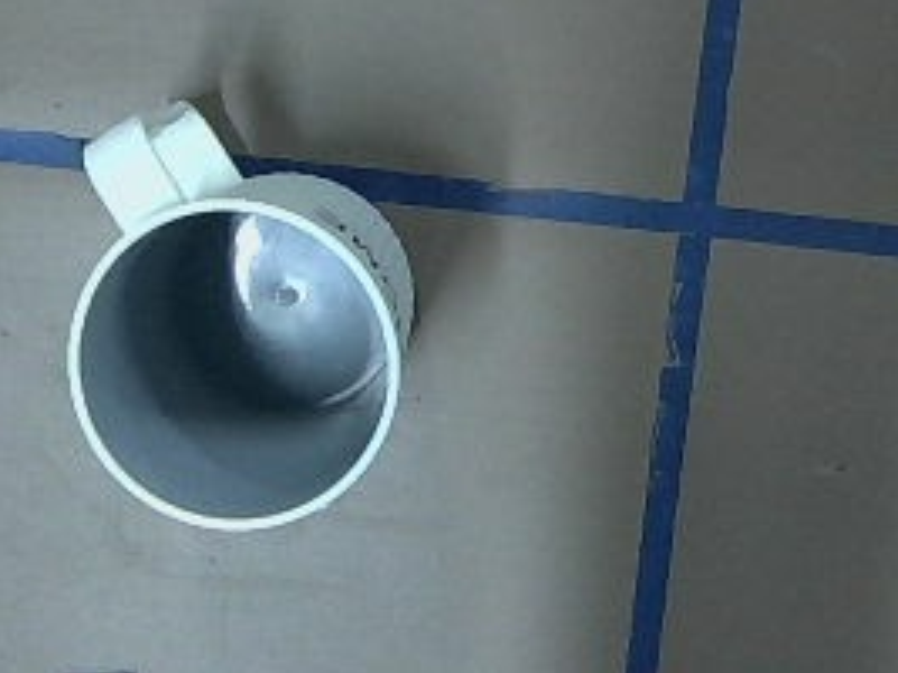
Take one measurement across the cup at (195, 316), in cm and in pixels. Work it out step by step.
Actual span ≈ 8.2 cm
Edge pixels: (75, 306), (407, 335)
Span in pixels = √((407 - 75)² + (335 - 306)²) = 333 px
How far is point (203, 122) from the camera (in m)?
0.43
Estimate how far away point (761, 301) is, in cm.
47.8
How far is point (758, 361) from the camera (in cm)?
48.0
